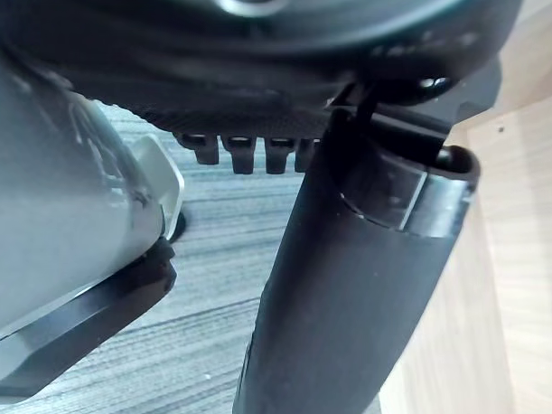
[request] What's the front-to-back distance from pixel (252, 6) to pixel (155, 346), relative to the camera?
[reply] Around 36.9 centimeters
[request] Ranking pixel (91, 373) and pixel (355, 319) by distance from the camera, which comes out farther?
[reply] Pixel (91, 373)
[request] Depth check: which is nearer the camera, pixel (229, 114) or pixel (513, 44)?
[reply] Pixel (229, 114)
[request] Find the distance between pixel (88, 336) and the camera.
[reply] Around 9.5 centimeters
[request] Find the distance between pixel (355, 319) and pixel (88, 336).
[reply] Around 9.8 centimeters
